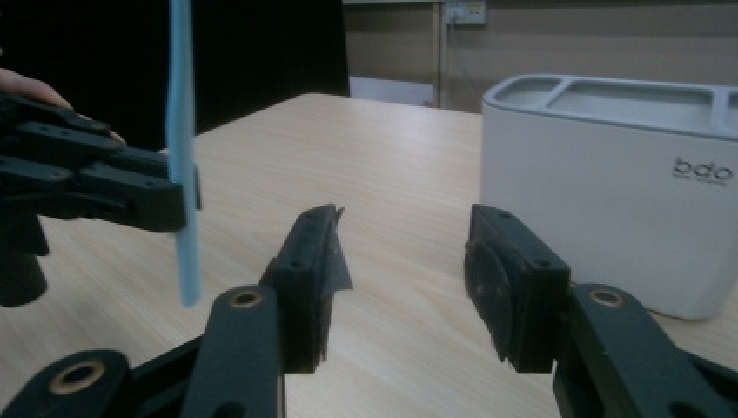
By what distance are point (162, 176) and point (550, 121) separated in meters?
0.20

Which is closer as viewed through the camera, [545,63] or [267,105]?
[545,63]

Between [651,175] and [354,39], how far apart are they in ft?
6.06

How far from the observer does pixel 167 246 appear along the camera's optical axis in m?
0.31

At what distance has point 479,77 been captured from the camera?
1.57m

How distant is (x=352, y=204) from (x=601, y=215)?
196 mm

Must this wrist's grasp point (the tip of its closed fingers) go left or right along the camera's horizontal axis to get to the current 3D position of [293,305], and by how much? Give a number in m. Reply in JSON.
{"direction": "left", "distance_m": 0.023}

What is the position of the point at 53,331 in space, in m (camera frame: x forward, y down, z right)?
(0.244, 0.080, -0.205)

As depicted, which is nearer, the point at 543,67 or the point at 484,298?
the point at 484,298

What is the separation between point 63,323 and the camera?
0.25m

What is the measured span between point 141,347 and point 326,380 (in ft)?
0.39

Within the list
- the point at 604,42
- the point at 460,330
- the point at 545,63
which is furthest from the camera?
the point at 545,63

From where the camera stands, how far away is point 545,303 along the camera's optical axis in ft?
0.22

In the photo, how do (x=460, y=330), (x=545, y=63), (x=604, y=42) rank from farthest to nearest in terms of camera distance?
(x=545, y=63) → (x=604, y=42) → (x=460, y=330)

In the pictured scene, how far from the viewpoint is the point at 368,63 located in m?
1.86

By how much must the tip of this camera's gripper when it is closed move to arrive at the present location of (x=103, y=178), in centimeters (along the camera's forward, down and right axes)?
(3.8, -1.9, -11.5)

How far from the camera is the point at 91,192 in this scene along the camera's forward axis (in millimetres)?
152

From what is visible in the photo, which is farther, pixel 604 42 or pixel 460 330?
pixel 604 42

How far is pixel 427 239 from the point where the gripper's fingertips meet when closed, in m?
0.19

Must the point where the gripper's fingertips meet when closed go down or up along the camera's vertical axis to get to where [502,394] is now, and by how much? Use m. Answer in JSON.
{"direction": "down", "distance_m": 0.086}

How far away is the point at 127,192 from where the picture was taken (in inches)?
6.00

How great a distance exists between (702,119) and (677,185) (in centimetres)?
5.9

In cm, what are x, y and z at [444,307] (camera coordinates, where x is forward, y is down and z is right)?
(23.6, 6.2, 4.8)

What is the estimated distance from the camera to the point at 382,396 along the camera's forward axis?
0.627 ft

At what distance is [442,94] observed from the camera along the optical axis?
170.0cm

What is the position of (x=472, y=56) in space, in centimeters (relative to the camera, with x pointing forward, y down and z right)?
(154.7, -62.3, 42.6)

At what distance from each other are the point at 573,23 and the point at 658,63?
0.30 m
